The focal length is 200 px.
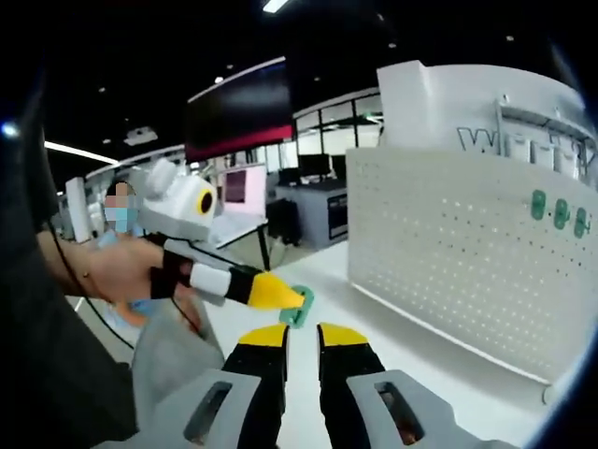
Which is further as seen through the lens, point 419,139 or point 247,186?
point 419,139

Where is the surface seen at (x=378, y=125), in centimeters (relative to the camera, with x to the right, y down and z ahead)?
(147.2, -205.1, 323.9)

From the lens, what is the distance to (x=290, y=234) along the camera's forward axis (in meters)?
2.928

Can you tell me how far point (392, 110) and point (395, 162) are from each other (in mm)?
2646

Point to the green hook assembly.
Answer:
(301,311)

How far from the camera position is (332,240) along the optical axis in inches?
104.32

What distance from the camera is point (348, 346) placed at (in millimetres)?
77

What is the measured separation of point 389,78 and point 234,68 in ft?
7.099

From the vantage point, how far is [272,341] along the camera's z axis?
8.2 cm

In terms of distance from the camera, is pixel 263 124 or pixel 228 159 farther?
pixel 228 159

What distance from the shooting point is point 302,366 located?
0.316 meters

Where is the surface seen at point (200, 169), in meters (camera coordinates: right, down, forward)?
(-2.509, -1.526, 4.241)

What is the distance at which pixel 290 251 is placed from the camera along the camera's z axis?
2727 millimetres

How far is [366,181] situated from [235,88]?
646 millimetres

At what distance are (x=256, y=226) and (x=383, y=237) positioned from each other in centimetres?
51.7

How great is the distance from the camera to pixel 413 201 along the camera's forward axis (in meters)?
0.332

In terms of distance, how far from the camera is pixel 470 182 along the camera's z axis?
225 mm
